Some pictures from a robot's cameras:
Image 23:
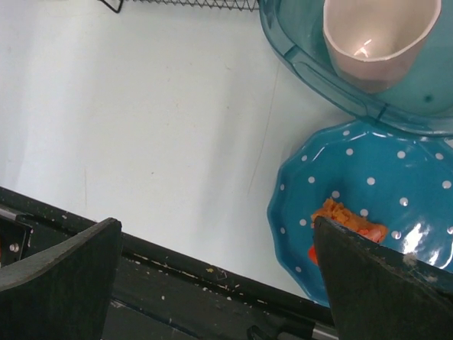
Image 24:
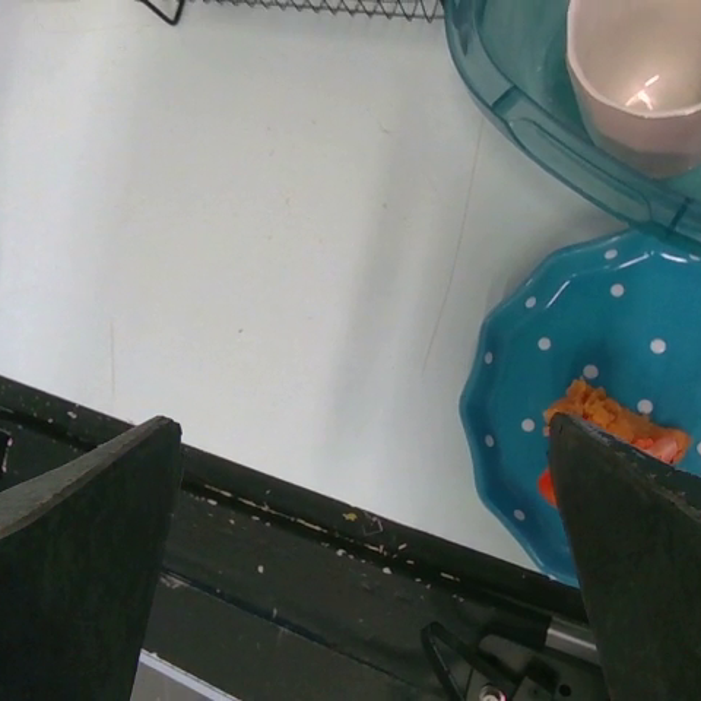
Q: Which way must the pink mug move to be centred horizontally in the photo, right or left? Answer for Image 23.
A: Left.
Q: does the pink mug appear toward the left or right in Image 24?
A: Right.
